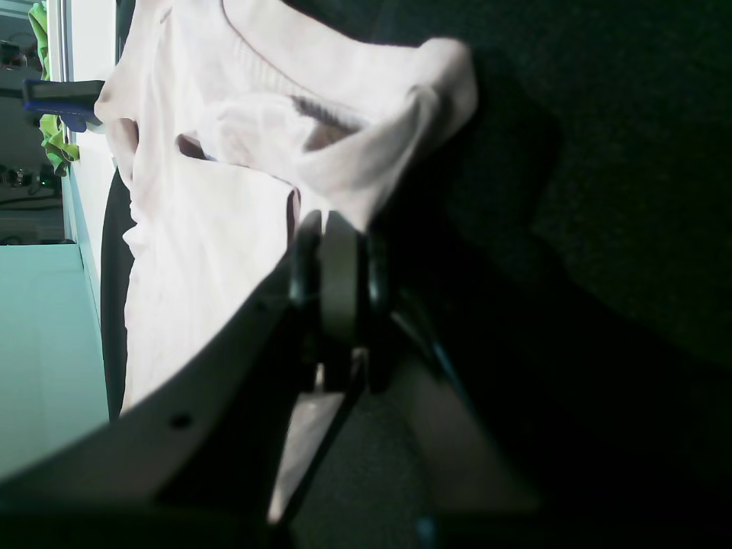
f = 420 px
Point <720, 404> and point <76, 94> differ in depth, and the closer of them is point <720, 404>.
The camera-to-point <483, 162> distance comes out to 11.1 cm.
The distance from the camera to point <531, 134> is 10.3 cm.
